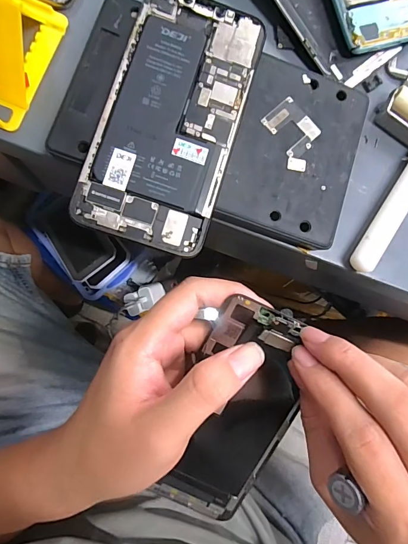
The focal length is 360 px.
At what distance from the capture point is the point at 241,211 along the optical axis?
0.213m

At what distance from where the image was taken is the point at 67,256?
0.666 meters

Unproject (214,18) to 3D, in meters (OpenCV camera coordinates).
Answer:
(0.006, -0.155, 0.210)

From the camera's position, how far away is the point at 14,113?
206 mm

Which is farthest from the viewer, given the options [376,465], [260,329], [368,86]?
[368,86]

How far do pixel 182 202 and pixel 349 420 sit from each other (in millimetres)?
139

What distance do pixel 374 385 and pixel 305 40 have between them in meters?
0.216

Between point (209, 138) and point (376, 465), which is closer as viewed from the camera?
point (376, 465)

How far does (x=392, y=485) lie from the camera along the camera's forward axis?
0.557 ft

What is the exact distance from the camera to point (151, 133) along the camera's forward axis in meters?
0.200

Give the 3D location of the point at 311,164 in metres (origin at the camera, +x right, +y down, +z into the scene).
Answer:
(0.067, -0.067, 0.220)

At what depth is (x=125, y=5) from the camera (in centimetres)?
20.7

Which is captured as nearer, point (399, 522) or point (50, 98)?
point (399, 522)

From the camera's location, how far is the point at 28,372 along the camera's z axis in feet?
1.315

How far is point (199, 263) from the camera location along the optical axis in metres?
0.716

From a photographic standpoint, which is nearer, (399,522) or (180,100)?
(399,522)

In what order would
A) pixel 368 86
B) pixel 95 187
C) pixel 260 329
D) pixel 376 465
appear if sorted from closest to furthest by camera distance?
pixel 376 465
pixel 95 187
pixel 260 329
pixel 368 86

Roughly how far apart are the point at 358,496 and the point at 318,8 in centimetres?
29.1

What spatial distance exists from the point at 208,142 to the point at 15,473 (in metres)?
0.229

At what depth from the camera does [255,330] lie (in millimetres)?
217

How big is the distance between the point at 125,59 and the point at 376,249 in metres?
0.192

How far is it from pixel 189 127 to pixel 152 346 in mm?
127

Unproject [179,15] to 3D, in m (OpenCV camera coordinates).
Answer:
(-0.015, -0.157, 0.210)
